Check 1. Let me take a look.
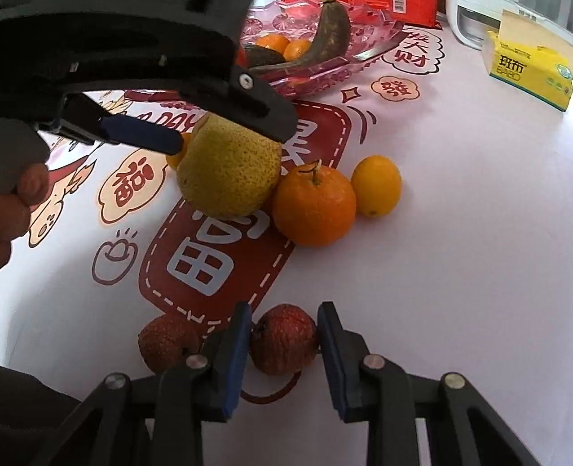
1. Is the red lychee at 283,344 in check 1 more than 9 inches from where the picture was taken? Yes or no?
no
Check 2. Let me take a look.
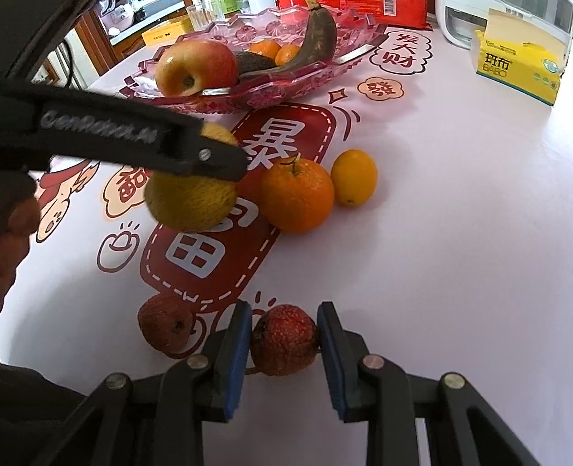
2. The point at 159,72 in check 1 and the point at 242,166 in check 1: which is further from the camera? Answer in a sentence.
The farther one is the point at 242,166 in check 1.
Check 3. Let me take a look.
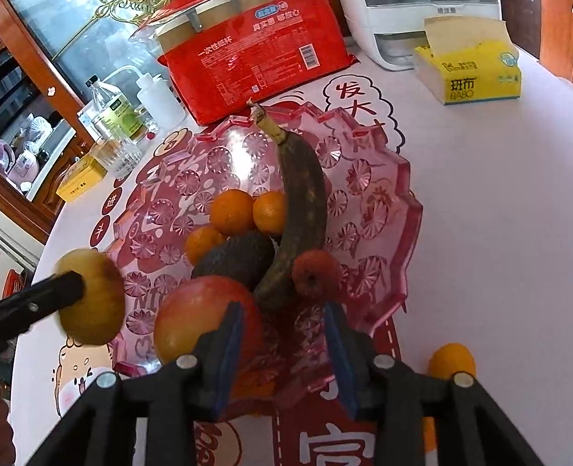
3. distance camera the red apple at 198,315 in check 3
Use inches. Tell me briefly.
Roughly 5.1 inches from the viewpoint.
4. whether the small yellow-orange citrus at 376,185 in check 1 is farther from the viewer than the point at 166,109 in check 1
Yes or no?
no
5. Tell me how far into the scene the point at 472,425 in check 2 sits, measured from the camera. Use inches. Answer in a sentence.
That's 1.9 inches.
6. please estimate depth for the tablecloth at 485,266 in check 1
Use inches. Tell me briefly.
5.2 inches.
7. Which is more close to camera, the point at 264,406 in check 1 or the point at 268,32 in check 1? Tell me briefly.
The point at 264,406 in check 1, I think.
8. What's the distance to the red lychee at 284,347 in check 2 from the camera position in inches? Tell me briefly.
About 4.0 inches from the camera.
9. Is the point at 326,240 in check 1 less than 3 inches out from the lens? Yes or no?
no
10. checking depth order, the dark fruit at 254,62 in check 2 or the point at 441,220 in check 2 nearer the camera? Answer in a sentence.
The point at 441,220 in check 2 is closest.
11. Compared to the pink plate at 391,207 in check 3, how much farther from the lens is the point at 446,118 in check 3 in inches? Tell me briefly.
Roughly 4.1 inches farther from the camera.
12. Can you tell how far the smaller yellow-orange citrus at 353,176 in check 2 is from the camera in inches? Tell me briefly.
6.2 inches from the camera.
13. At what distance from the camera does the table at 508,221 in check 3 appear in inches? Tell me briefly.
Around 7.2 inches.
